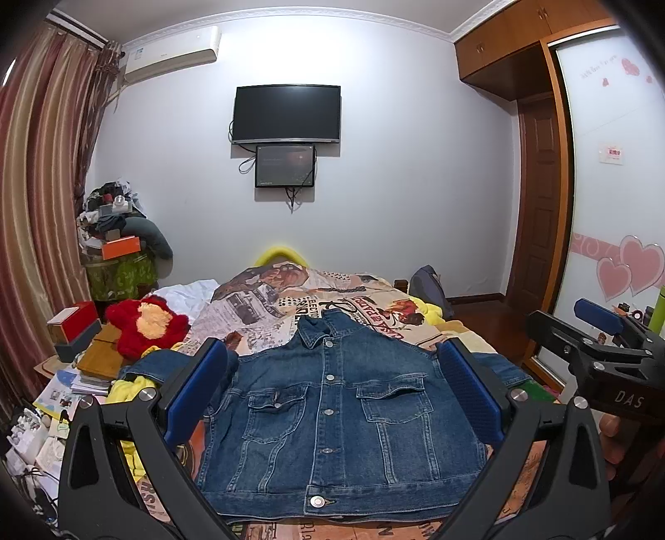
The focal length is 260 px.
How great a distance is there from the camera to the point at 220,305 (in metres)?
0.848

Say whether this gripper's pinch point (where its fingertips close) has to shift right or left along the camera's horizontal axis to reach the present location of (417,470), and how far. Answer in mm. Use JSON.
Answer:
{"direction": "right", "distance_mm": 109}

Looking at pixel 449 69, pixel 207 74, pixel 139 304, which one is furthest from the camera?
pixel 449 69

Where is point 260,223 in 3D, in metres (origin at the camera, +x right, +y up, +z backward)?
(-0.520, 0.311, -1.759)

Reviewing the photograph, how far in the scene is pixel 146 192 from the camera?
1.536 metres

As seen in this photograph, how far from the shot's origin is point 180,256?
172.5cm

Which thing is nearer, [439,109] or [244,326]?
[244,326]

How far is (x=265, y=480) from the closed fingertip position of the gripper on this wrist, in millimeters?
295

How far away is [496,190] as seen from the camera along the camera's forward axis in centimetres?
193.0

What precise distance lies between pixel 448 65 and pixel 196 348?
2.626 m

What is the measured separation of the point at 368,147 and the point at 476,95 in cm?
126.4

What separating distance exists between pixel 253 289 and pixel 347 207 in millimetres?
1080

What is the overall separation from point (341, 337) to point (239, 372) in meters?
0.268

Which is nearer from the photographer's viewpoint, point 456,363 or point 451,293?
point 456,363

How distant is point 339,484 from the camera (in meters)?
0.227

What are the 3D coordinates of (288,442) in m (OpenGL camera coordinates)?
(-0.073, -0.280, -0.334)

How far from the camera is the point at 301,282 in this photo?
1.017m

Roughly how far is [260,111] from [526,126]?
7.662ft

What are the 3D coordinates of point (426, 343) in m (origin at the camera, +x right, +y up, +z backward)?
(0.248, -0.205, -0.633)

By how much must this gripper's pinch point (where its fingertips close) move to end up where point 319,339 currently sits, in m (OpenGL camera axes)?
(-0.033, -0.139, -0.466)

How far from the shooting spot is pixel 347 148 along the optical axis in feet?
5.531

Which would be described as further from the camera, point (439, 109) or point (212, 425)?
point (439, 109)

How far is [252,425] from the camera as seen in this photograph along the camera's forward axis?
0.405 metres

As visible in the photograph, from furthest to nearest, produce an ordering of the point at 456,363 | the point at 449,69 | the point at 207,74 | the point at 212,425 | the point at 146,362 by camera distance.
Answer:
the point at 449,69
the point at 207,74
the point at 146,362
the point at 212,425
the point at 456,363

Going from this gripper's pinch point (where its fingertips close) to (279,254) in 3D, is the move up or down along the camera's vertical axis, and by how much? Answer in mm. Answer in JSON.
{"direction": "up", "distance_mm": 127}

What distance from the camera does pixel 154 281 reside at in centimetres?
165.1

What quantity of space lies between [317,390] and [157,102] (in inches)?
88.24
